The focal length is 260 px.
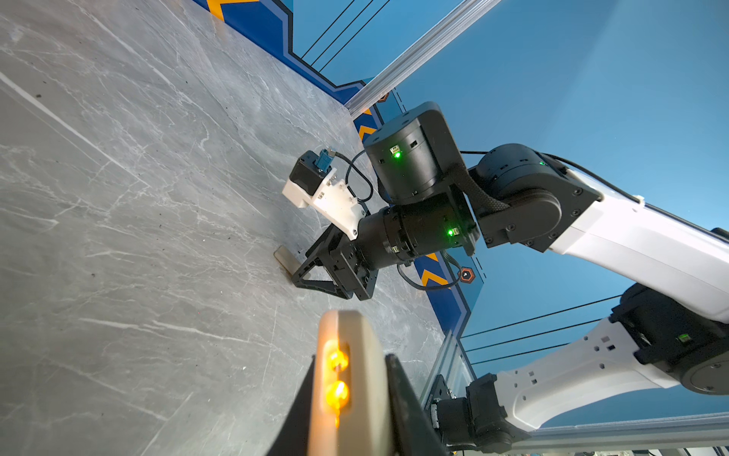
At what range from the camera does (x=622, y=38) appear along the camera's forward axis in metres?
0.560

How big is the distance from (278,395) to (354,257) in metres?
0.150

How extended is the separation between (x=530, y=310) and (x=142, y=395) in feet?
2.577

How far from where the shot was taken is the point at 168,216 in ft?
0.787

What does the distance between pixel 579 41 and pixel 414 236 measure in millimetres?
712

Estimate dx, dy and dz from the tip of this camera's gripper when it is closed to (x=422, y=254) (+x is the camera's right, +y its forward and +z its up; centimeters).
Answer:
(6.8, 16.0, 2.3)

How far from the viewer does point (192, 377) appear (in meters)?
0.205

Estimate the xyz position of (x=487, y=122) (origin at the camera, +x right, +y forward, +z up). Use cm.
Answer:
(36.2, 69.3, 25.8)

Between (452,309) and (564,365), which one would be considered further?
(452,309)

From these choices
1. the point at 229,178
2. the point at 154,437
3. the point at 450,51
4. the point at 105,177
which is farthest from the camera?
the point at 450,51

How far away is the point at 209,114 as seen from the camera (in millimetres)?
333

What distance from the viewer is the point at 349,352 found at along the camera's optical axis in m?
0.071

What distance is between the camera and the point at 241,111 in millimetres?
386

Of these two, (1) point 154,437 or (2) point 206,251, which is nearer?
(1) point 154,437

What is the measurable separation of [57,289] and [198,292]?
0.087 m

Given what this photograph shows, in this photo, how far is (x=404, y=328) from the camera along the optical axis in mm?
526

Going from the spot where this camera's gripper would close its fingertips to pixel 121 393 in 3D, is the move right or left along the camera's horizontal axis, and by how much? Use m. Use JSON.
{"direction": "left", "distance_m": 0.155}

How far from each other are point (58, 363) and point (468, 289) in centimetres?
77.9

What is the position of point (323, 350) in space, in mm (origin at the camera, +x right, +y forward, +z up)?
(-9, 72, -33)

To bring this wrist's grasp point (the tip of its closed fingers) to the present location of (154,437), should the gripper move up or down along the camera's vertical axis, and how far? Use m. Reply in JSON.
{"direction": "down", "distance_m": 0.086}

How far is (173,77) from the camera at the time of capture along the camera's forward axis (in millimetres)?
309

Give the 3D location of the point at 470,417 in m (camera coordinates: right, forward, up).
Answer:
(0.192, 0.423, -0.301)

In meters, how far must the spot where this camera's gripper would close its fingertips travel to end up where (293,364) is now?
0.223

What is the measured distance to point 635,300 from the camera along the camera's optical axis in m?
0.298

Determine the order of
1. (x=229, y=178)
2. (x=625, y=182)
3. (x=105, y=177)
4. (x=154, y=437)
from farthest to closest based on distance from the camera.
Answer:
(x=625, y=182) → (x=229, y=178) → (x=105, y=177) → (x=154, y=437)

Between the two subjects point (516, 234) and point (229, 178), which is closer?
point (516, 234)

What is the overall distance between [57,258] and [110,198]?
5.6 cm
